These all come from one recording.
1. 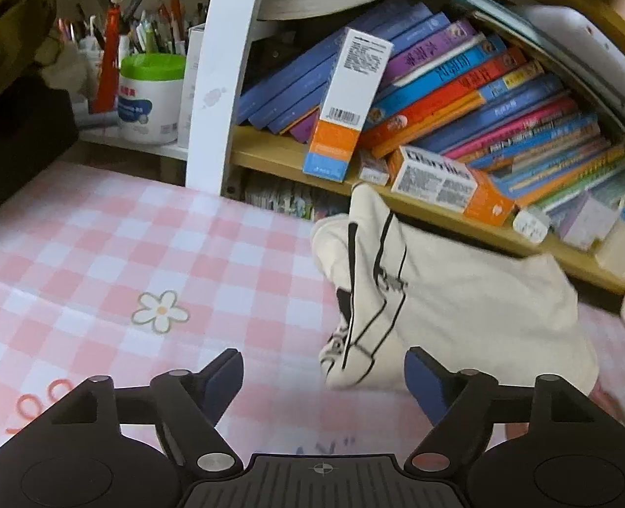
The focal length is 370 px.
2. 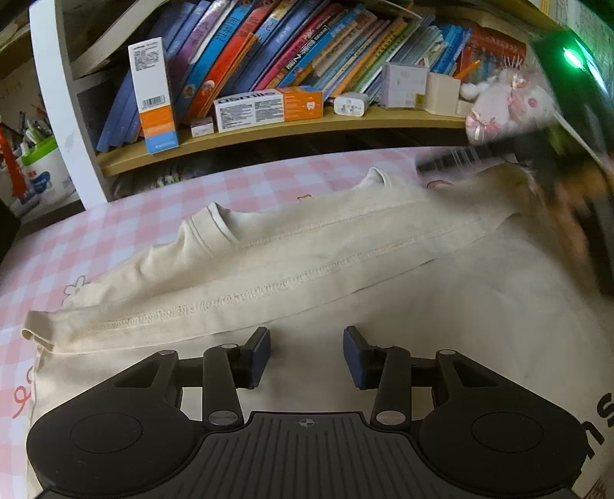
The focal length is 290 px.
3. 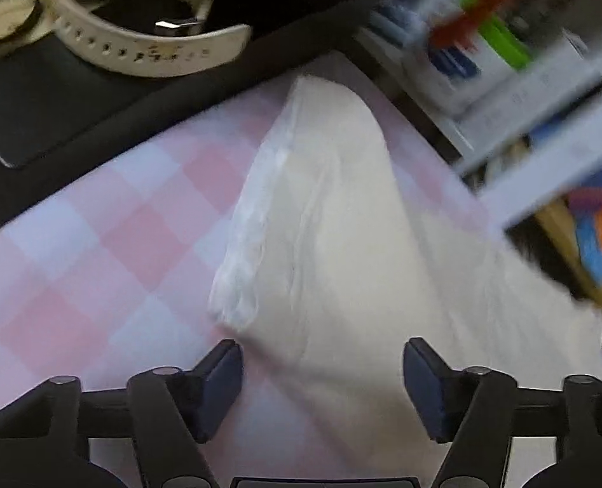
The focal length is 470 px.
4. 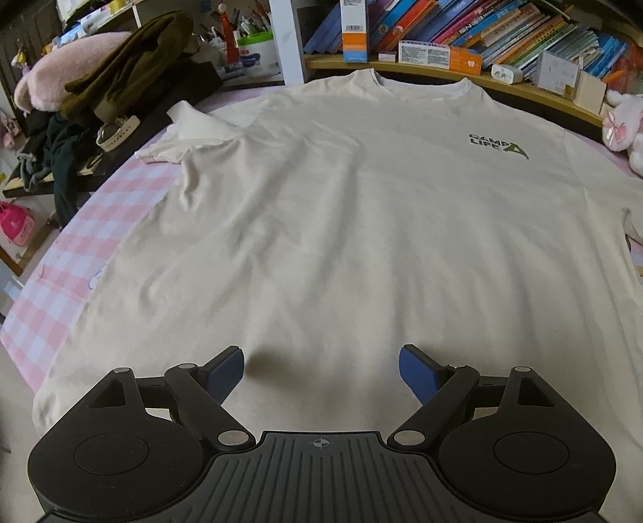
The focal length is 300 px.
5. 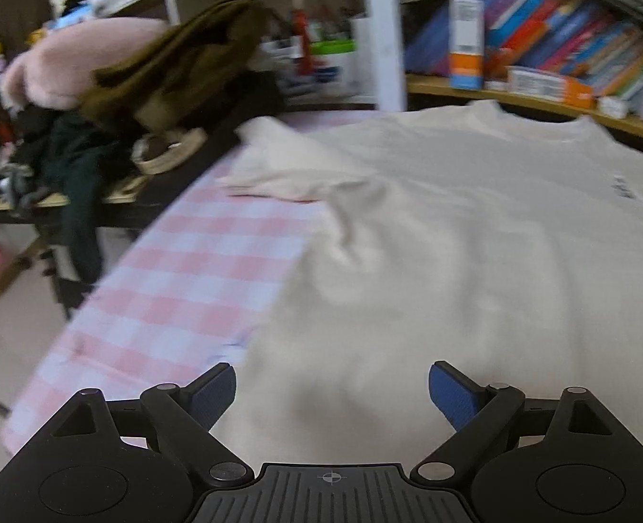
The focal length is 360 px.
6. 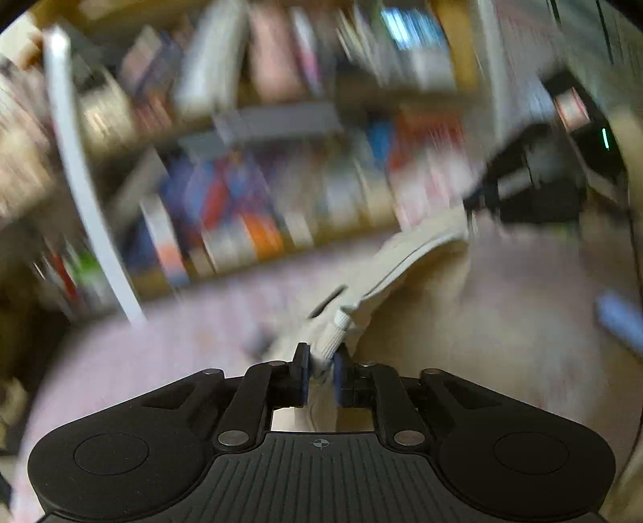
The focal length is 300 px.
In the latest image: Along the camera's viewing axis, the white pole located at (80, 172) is 36.4cm out.
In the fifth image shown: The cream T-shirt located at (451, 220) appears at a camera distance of 27.5cm.
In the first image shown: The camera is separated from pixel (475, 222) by 37.7cm.
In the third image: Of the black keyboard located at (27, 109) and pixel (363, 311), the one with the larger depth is pixel (363, 311).
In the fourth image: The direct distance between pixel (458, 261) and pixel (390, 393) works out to 10.2cm.
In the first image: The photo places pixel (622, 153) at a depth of 35.5cm.
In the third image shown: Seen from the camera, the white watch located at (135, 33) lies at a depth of 15.9cm.
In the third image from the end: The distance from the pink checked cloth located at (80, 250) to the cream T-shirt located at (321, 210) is 27.4cm.
